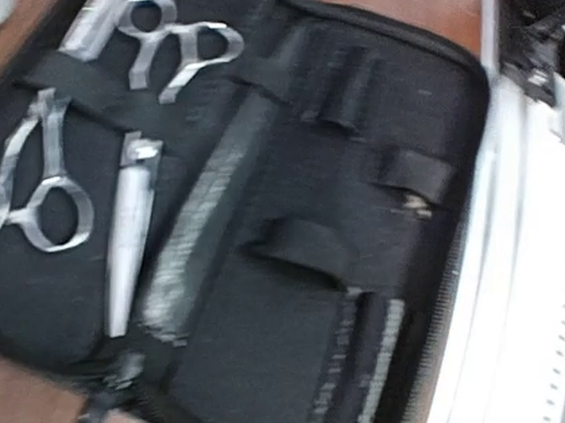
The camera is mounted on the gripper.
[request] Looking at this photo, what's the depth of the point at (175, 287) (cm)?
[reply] 17 centimetres
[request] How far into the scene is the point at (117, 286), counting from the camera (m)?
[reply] 0.16 metres
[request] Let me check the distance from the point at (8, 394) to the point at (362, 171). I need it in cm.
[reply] 17 centimetres
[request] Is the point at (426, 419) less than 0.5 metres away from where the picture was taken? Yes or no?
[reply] yes
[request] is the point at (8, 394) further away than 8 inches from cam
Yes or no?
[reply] no
